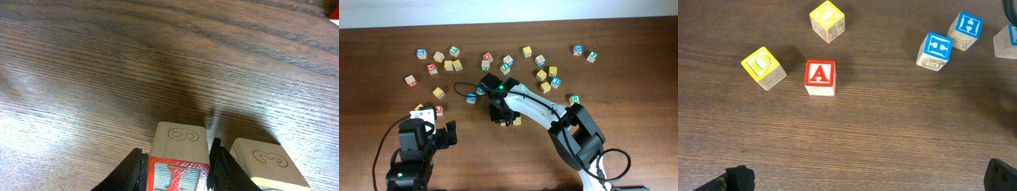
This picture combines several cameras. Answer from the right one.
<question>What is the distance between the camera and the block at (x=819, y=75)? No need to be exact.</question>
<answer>Around 237 mm.</answer>
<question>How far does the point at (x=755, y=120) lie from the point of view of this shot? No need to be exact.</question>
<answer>Around 255 mm.</answer>
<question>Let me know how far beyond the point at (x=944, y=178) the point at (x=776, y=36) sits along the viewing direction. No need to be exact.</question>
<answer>Around 57 mm.</answer>
